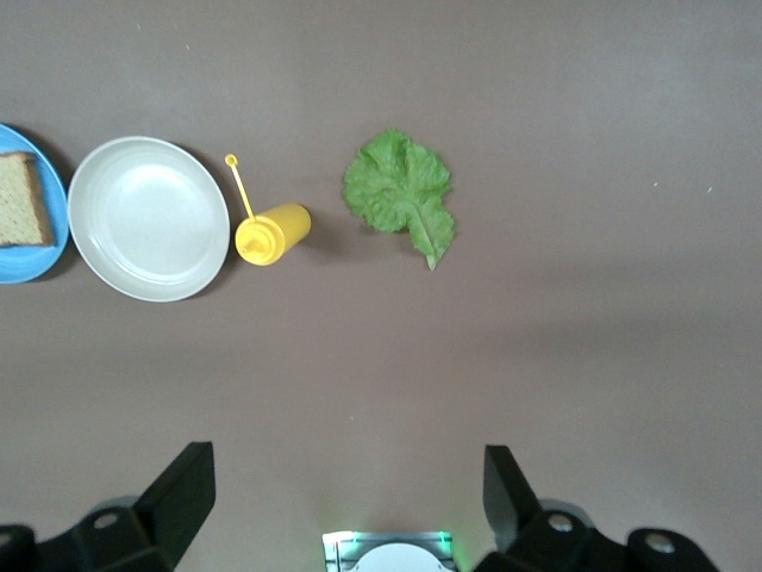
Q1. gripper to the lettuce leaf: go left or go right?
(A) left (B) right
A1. B

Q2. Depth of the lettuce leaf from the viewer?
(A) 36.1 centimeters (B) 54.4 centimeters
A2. B

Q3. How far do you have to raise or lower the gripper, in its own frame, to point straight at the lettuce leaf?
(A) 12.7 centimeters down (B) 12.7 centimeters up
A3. B

